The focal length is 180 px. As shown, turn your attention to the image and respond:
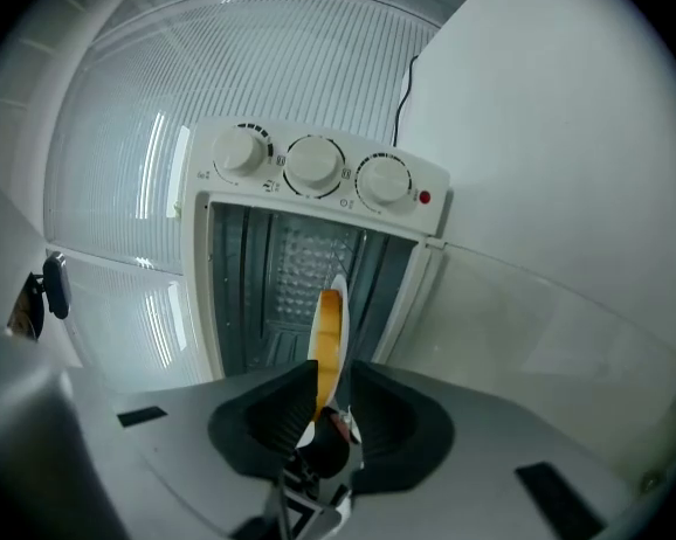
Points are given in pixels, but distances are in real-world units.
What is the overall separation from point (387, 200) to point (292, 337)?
1.317 feet

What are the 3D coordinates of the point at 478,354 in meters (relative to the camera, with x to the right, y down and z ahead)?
(0.114, 0.067, 0.112)

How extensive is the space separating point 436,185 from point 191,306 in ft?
0.934

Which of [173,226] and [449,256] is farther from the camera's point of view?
[173,226]

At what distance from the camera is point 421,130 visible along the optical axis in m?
0.246

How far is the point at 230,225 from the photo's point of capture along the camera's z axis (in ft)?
0.622

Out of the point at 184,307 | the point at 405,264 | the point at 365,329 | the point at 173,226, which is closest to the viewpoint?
the point at 405,264

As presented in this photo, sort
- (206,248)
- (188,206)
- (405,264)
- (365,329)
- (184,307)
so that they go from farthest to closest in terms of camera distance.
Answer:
(184,307) → (365,329) → (405,264) → (206,248) → (188,206)

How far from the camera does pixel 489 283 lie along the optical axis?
0.120m

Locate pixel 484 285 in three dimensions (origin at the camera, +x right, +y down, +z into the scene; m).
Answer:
(0.123, 0.013, 0.124)

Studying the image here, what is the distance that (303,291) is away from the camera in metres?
0.441

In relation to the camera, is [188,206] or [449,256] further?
[449,256]

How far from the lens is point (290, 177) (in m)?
0.132

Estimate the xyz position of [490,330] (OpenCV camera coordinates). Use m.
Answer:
(0.119, 0.046, 0.109)

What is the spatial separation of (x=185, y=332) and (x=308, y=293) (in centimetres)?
44.3

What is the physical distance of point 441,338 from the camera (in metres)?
0.158

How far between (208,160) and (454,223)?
0.806 feet

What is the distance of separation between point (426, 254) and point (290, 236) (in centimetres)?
30.2

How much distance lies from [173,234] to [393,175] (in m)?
0.540

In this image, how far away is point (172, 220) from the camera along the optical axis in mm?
355

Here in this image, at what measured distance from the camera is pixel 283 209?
0.148 meters

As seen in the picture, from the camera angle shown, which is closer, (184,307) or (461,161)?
(461,161)

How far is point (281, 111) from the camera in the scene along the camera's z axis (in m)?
0.330
